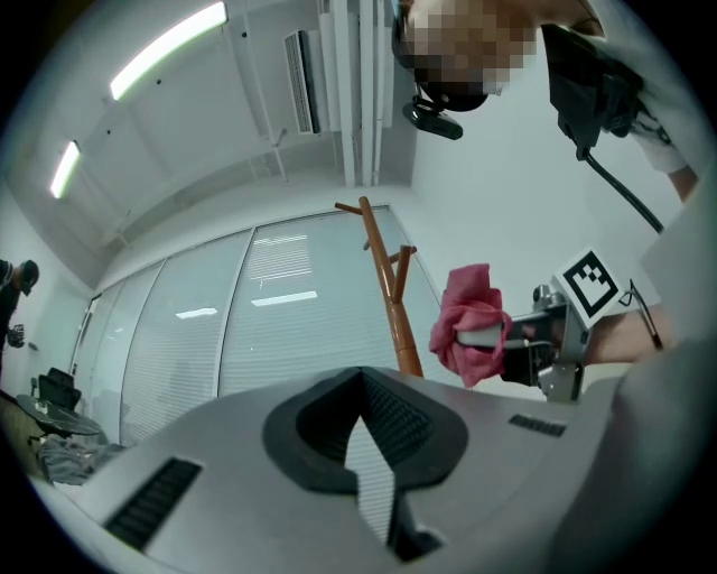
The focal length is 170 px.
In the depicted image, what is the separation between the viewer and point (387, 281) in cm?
29.4

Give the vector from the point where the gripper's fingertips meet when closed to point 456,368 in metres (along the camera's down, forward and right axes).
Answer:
(0.047, 0.069, 0.111)

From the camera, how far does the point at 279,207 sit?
119.7 centimetres

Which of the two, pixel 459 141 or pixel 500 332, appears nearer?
pixel 500 332

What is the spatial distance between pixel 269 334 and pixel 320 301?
275mm

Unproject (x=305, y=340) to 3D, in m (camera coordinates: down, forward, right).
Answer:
(0.222, 0.665, -0.225)

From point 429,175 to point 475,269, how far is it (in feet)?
4.077

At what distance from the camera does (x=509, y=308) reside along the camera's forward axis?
61.4cm

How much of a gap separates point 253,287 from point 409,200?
48.93 inches

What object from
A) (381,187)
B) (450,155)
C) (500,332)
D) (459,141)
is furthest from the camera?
(381,187)

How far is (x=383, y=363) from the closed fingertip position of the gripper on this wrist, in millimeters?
567

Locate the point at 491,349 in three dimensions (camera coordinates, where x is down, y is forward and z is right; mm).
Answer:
(65, 143, 136)

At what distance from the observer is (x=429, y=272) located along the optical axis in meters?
0.832

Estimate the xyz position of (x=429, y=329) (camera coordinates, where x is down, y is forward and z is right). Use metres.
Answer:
(0.180, 0.676, 0.297)

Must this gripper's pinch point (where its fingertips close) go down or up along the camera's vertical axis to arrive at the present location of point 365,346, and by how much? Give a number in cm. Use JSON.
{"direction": "down", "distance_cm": 18.7}

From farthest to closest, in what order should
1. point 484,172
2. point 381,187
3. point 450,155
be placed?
point 381,187 > point 450,155 > point 484,172

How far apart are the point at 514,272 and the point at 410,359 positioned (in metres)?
0.712

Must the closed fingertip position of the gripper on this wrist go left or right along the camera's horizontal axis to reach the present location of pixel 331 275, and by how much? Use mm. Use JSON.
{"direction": "left", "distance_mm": 153}

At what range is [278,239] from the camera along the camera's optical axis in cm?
100.4

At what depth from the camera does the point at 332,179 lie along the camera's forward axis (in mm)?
1423

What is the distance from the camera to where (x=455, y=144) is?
0.705 metres

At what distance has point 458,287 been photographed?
179 mm

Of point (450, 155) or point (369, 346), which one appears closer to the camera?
point (369, 346)

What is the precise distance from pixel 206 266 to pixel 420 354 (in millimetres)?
1360

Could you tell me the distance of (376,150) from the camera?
111.6 cm

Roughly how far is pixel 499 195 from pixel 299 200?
1329mm

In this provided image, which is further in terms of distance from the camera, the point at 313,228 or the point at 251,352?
the point at 313,228
